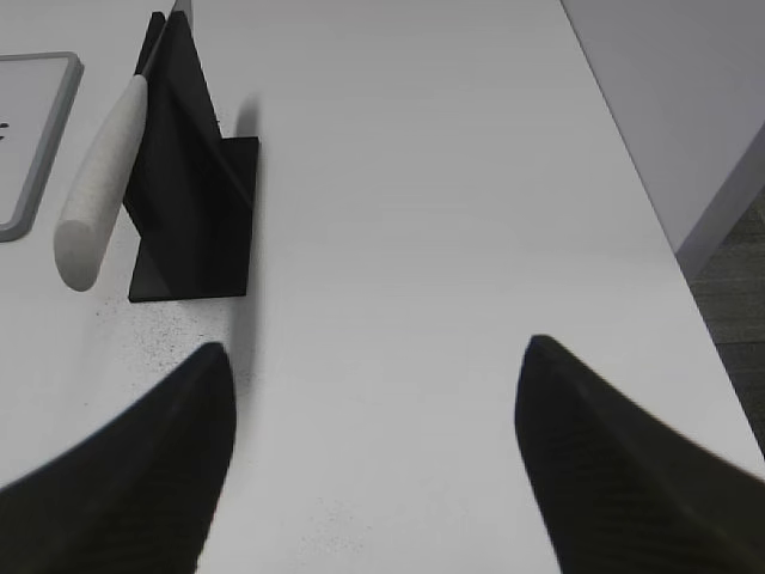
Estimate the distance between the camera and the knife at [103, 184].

0.262 metres

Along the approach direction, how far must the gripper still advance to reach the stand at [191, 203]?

0.266 metres

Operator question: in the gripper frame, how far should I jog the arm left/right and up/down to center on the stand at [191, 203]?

0.116 metres to the left; 0.048 metres down

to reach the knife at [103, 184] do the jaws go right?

No

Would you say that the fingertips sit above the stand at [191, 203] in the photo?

No

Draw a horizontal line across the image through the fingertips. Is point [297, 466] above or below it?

Below

